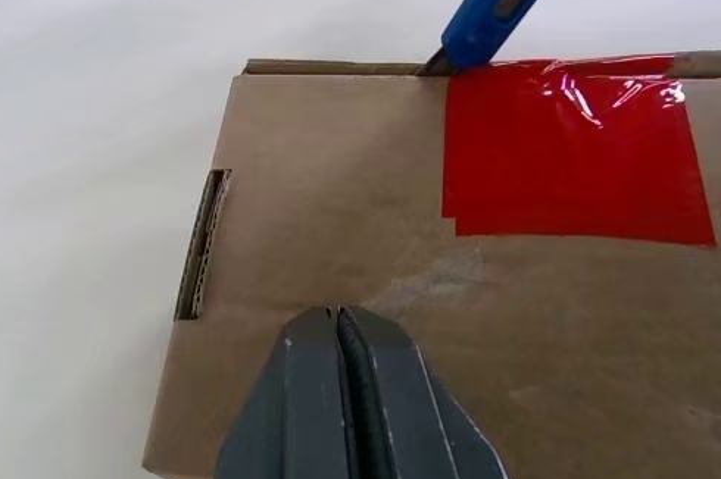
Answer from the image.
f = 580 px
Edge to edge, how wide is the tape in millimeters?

Approximately 48 mm.

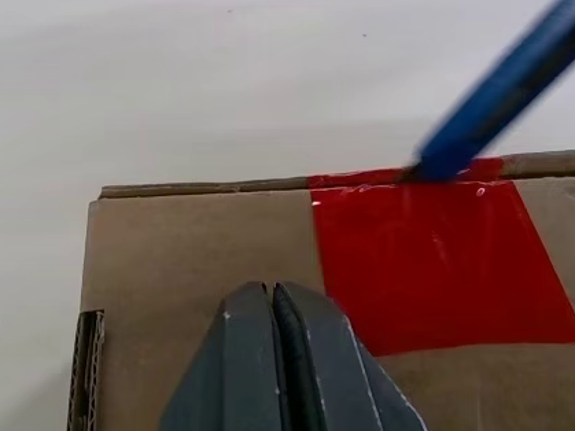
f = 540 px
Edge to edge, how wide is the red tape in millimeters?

Approximately 47 mm.

